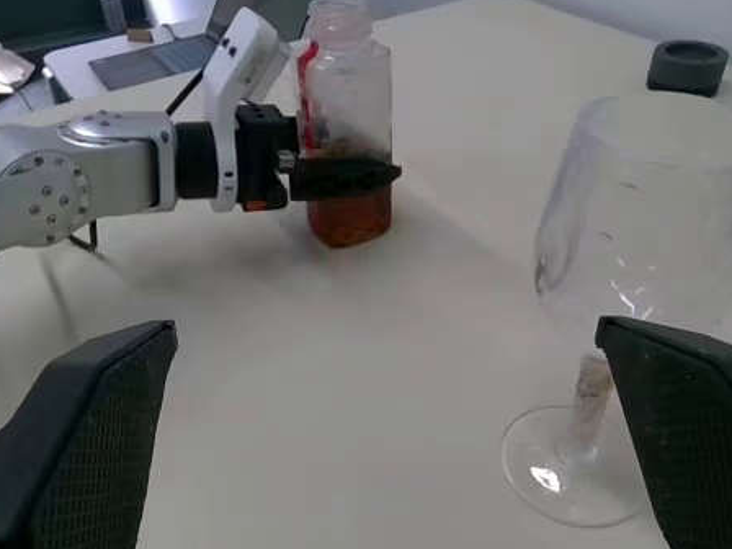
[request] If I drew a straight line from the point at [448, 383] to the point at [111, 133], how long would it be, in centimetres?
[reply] 23 centimetres
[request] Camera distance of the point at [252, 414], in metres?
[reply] 0.33 metres
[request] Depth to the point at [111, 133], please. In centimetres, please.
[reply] 35 centimetres
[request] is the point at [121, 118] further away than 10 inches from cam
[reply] yep
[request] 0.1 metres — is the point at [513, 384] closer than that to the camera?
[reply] nope
